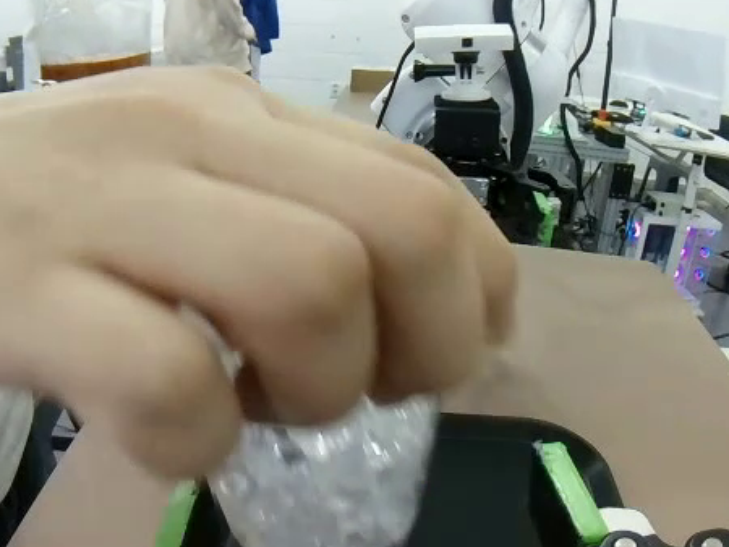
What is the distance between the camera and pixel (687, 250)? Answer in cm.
Maybe 233.6 cm.

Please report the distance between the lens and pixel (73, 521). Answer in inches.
Around 12.2 in.

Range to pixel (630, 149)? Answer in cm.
Roughly 209.0 cm from the viewpoint.

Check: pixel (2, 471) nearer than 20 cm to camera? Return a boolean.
false

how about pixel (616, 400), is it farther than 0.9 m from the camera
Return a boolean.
false

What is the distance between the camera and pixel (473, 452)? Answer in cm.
About 39.2 cm from the camera.

